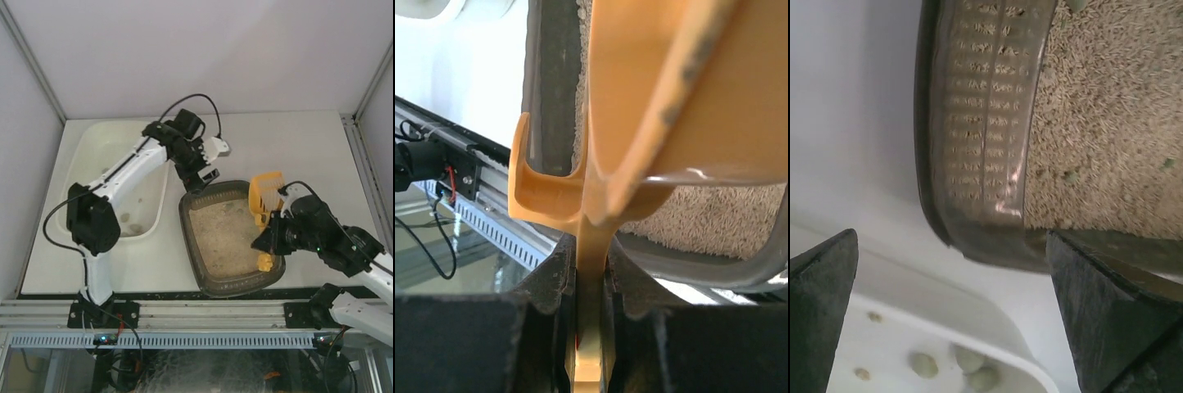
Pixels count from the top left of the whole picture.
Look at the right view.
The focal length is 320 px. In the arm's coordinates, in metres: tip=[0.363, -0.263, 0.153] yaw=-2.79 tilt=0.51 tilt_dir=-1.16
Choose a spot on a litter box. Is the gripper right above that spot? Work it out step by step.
Litter box: at (978, 123)
Going straight down, the gripper lands at: (955, 193)
Offset right in the picture: about 0.014 m
Offset up in the picture: about 0.044 m
Picture right, in the arm's axes = (cos(yaw), sin(yaw)) = (cos(-2.79), sin(-2.79)) = (-0.939, -0.344)
Picture up, in the arm's axes = (-sin(yaw), cos(yaw)) = (0.344, -0.939)
Move = offset right * picture right + offset up * picture up = 0.014 * (-0.939, -0.344) + 0.044 * (0.344, -0.939) = (0.002, -0.046) m
Goal = tip + move = (0.363, -0.263) + (0.002, -0.046) = (0.365, -0.309) m
Distance to move = sqrt(0.002^2 + (-0.046)^2) = 0.046 m
Lined up (within 0.02 m)? 0.046 >= 0.02, so no
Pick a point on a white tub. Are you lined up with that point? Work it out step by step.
White tub: at (938, 328)
Going straight down, the gripper lands at: (955, 193)
Offset right in the picture: about -0.013 m
Offset up in the picture: about -0.102 m
Picture right, in the arm's axes = (cos(yaw), sin(yaw)) = (cos(-2.79), sin(-2.79)) = (-0.939, -0.344)
Picture up, in the arm's axes = (-sin(yaw), cos(yaw)) = (0.344, -0.939)
Move = offset right * picture right + offset up * picture up = -0.013 * (-0.939, -0.344) + (-0.102) * (0.344, -0.939) = (-0.023, 0.100) m
Goal = tip + move = (0.363, -0.263) + (-0.023, 0.100) = (0.340, -0.163) m
Distance to move = sqrt((-0.023)^2 + 0.100^2) = 0.103 m
Lined up (within 0.02 m)? 0.103 >= 0.02, so no
